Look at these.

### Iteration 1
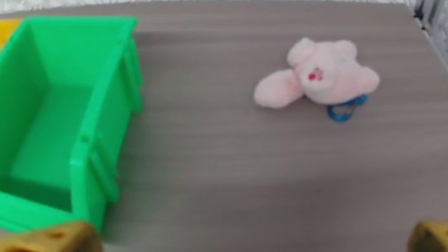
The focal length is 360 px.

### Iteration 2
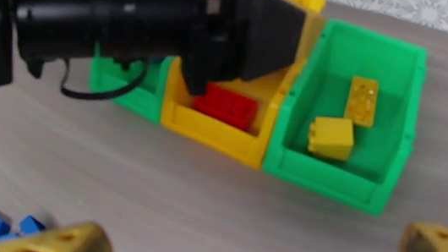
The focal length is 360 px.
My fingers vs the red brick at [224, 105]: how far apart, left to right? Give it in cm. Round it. 4cm left.
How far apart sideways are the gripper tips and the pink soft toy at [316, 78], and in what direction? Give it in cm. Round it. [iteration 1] 5cm right.
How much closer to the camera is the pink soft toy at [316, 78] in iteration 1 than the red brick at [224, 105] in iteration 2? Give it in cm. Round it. 10cm.
